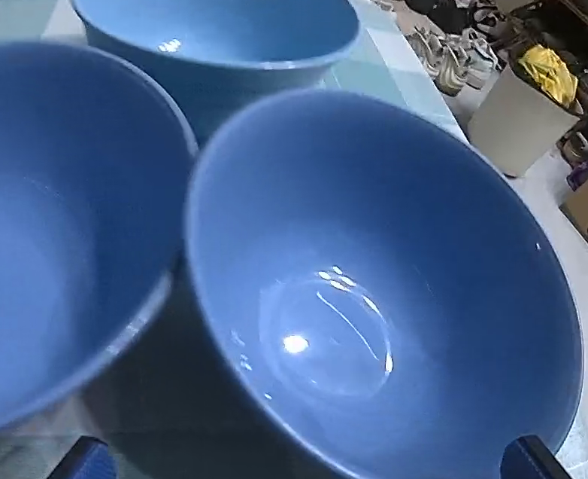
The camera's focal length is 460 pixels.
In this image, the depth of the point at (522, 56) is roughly 102 cm.
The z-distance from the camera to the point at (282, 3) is 30 cm.
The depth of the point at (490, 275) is 22 cm.
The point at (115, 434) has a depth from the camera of 18 cm.
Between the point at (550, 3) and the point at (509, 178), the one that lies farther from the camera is the point at (550, 3).
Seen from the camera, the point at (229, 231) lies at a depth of 18 cm.
